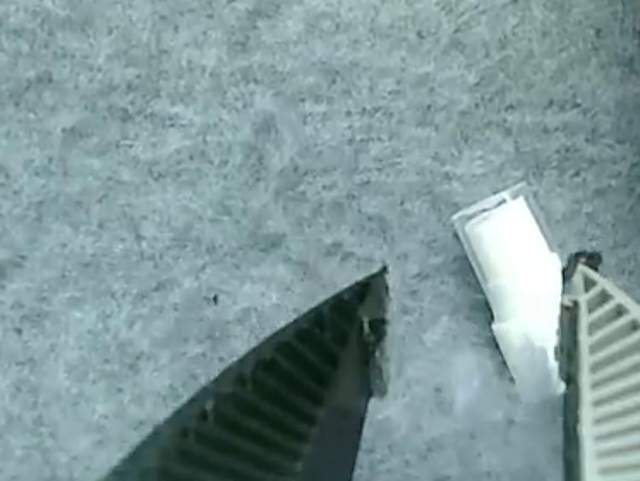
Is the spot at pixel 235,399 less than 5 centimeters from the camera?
No
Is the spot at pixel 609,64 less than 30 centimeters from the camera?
Yes
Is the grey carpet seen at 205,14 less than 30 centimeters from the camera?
Yes
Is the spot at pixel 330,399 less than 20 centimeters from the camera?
Yes
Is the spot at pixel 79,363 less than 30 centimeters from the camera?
Yes
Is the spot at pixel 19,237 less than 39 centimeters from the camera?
Yes
